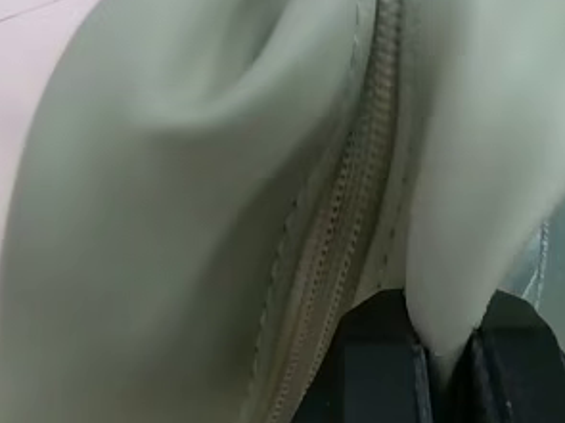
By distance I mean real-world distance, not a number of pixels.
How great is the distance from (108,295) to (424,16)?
0.051 m

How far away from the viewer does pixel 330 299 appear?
0.321 feet

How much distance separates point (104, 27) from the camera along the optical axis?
0.094 metres

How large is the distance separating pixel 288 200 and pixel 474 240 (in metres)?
0.027

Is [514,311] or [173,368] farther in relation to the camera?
[173,368]

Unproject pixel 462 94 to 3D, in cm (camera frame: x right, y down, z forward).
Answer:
(2.0, -1.3, 8.3)

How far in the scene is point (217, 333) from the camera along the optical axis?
10.0 centimetres

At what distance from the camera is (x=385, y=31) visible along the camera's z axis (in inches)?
3.61

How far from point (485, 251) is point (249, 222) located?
31 millimetres

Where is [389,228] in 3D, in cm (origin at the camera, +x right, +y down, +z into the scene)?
(1.3, 0.2, 9.2)

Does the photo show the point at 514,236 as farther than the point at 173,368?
No

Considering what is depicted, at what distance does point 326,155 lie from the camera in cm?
9.4

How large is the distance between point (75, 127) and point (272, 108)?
2.3 centimetres

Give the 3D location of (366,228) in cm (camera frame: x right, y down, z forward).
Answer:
(1.1, 0.2, 9.4)

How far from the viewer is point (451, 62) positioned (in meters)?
0.085

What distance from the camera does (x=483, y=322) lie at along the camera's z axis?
2.94 inches

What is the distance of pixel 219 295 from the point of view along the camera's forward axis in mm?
98

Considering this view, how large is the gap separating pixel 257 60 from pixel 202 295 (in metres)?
0.030

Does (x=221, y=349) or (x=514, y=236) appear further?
(x=221, y=349)

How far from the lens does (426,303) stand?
0.255ft
